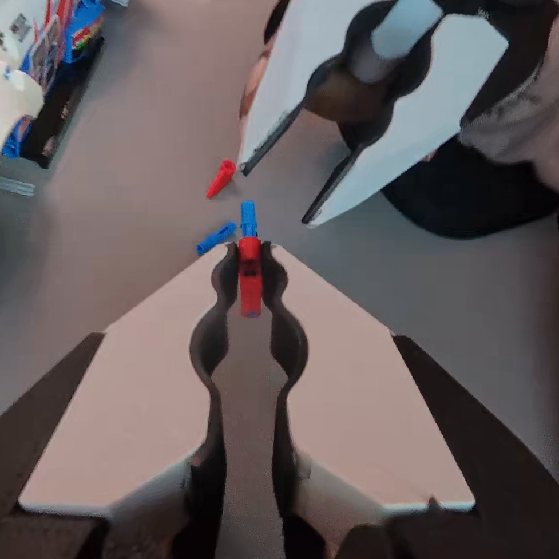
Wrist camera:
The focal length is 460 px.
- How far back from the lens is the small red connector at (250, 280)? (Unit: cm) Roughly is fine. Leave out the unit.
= 14
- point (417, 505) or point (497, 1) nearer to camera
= point (417, 505)
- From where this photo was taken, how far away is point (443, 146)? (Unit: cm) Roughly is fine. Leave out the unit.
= 30
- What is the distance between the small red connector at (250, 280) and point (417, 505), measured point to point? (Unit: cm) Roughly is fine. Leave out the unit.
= 9
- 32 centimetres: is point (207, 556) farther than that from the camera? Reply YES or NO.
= NO
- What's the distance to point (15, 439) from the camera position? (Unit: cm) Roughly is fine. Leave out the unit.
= 7
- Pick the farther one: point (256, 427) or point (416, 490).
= point (256, 427)
